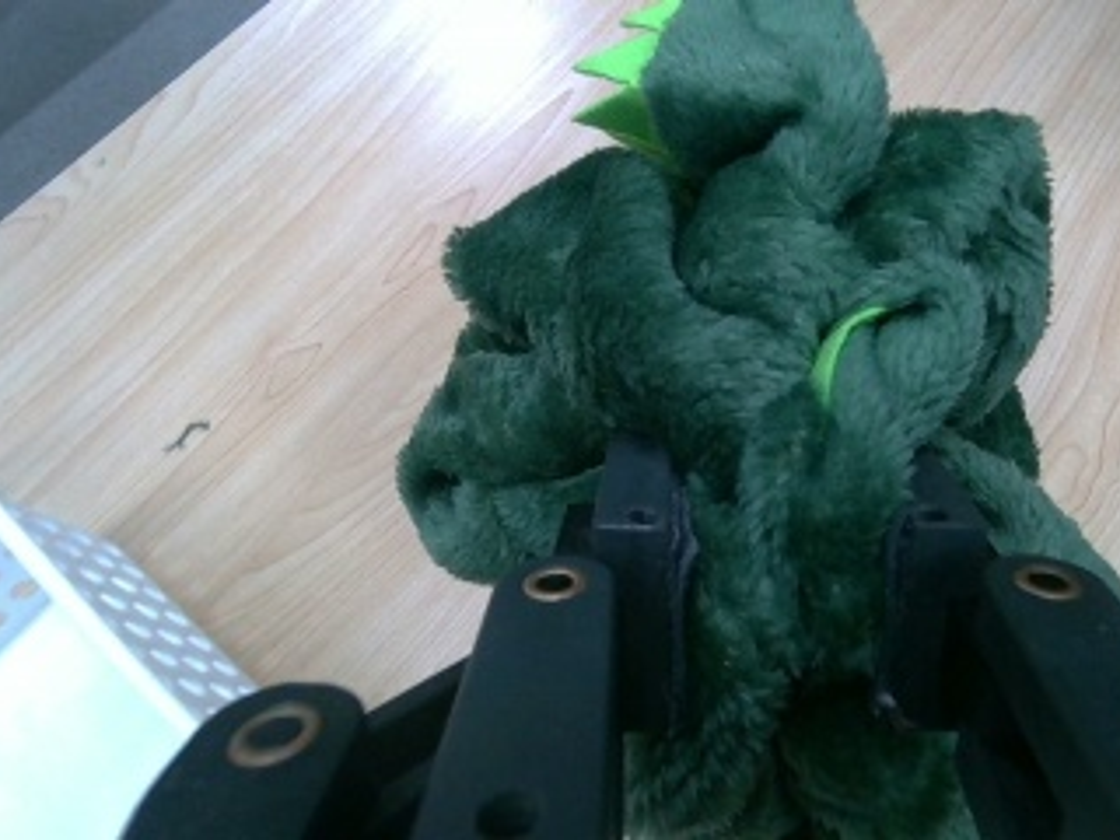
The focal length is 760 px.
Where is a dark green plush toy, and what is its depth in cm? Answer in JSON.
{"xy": [754, 292], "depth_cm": 8.0}
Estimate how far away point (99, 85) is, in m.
1.240
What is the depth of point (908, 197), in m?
0.086
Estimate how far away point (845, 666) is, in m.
0.081
